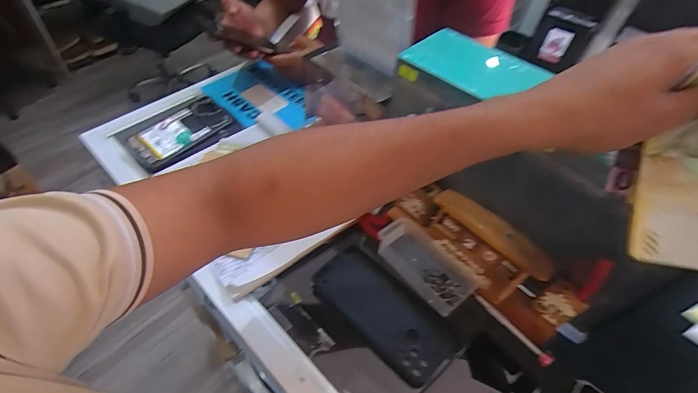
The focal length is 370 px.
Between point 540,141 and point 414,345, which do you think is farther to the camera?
point 414,345

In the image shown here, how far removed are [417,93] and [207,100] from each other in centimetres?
36.1

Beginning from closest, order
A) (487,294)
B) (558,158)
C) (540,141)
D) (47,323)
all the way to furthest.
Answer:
1. (47,323)
2. (540,141)
3. (558,158)
4. (487,294)

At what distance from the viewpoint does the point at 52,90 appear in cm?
179.9

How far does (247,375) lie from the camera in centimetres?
103.6

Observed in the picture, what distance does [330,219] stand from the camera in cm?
30.0

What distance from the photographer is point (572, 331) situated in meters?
0.42

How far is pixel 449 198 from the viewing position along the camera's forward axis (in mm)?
446

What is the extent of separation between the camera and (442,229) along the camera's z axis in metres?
0.45

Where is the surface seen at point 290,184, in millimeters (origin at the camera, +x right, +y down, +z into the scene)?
(-44, -8, 267)

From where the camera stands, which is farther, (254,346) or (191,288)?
(191,288)

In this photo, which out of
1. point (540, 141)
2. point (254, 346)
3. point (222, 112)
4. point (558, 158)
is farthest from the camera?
point (222, 112)

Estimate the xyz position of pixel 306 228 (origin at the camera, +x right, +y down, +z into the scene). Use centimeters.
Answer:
(-3.6, 2.7, 30.2)

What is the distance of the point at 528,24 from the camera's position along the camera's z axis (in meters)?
2.29

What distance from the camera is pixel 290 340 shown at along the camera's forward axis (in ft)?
1.33

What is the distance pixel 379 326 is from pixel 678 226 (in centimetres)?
27.6

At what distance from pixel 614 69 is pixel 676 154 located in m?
0.09

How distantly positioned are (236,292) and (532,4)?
2.49 meters

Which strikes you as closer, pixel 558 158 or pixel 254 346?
pixel 558 158

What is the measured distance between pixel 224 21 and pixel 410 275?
51.1 cm

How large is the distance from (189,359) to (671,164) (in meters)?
1.44

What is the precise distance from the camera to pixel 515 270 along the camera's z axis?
411mm

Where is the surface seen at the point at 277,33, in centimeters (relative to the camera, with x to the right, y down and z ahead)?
(-16.0, -35.7, 79.8)
